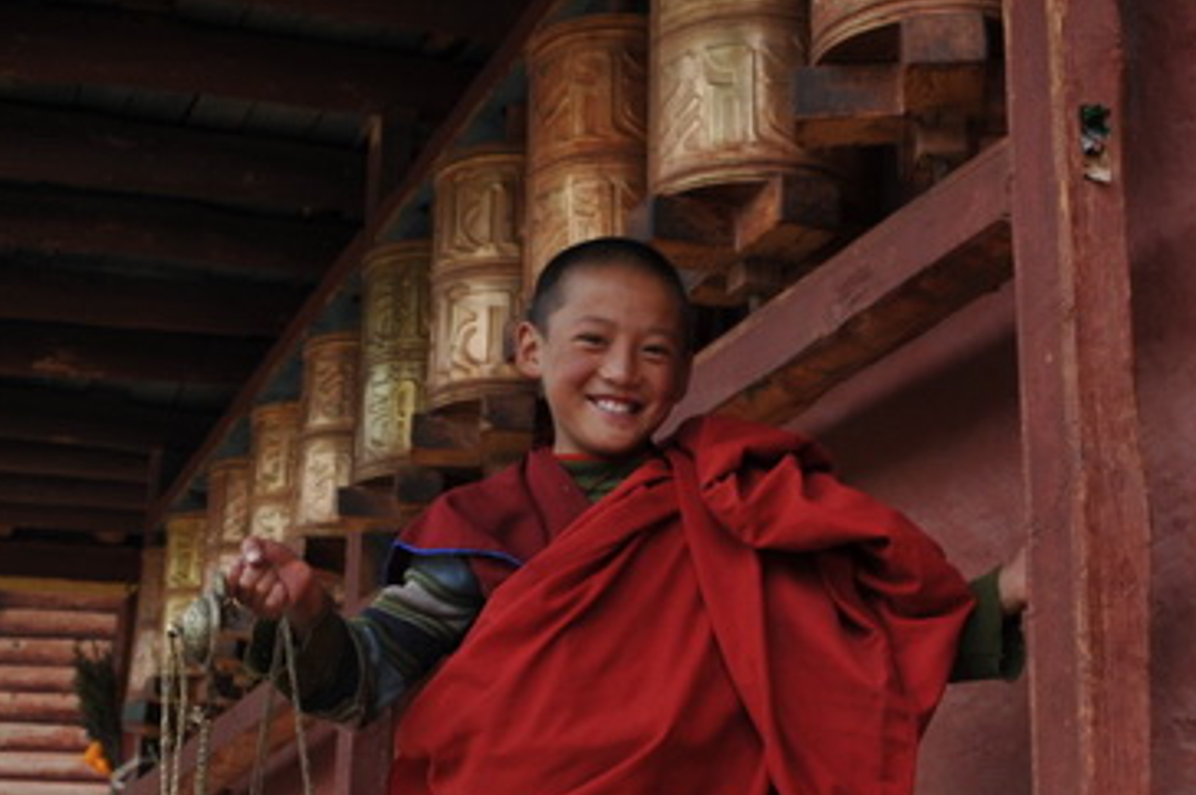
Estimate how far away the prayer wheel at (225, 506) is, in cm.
674.2
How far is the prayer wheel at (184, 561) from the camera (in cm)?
757.4
